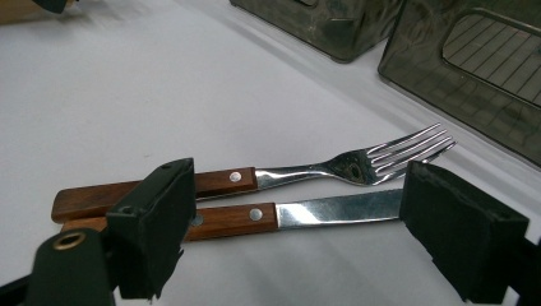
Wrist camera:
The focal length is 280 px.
### Say whether the fork seen at [306, 172] is located less than 70 millimetres from the camera that shot this.
1. No 2. Yes
1

### dist the fork seen at [306, 172] to the knife seen at [306, 213]?
1. 24 millimetres 2. 78 millimetres 3. 14 millimetres 4. 44 millimetres
1

### Give an estimate of the distance between the spot at [56, 189] and the spot at [433, 247].
1. 305 millimetres 2. 176 millimetres 3. 59 millimetres 4. 101 millimetres
2

